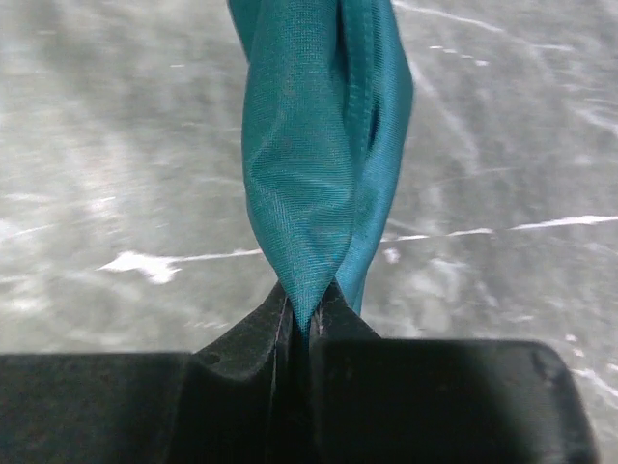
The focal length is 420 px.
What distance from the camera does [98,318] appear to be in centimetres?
21.8

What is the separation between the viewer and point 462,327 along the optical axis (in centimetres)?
23.7

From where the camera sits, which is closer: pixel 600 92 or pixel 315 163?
pixel 315 163

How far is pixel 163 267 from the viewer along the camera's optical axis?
0.728 feet

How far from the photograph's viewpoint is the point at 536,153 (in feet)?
0.809

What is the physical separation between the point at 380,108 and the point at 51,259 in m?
0.184

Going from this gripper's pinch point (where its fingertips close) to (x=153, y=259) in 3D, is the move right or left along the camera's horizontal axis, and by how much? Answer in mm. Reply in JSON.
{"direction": "left", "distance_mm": 82}

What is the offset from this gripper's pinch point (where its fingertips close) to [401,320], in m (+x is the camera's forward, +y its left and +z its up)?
(0.084, -0.051, -0.032)

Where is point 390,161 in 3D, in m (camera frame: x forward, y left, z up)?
(0.139, -0.027, 0.023)

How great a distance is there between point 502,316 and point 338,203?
172 mm

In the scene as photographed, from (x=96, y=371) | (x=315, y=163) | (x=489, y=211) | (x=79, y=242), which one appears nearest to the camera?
(x=96, y=371)

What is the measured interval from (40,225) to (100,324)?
0.059 meters

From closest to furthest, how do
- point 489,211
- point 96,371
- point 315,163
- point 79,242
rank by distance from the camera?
1. point 96,371
2. point 315,163
3. point 79,242
4. point 489,211

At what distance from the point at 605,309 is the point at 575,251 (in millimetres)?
41

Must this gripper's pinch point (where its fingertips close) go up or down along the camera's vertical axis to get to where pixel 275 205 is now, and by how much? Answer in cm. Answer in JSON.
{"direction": "up", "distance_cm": 2.5}

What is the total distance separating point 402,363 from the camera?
0.033m

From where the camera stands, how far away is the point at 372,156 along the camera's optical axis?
131 millimetres

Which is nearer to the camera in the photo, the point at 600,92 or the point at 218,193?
the point at 218,193

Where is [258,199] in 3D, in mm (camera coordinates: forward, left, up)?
(117, 14, 9)

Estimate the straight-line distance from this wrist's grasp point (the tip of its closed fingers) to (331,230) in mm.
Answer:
39

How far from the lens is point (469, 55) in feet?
0.803

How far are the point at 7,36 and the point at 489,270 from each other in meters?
0.288

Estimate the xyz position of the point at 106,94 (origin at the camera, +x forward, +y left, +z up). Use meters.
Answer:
(0.223, 0.106, 0.072)

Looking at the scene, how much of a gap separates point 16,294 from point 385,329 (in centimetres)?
19.1

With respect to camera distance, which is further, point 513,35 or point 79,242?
point 513,35

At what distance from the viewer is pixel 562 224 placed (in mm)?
246

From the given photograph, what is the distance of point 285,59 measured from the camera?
112 mm
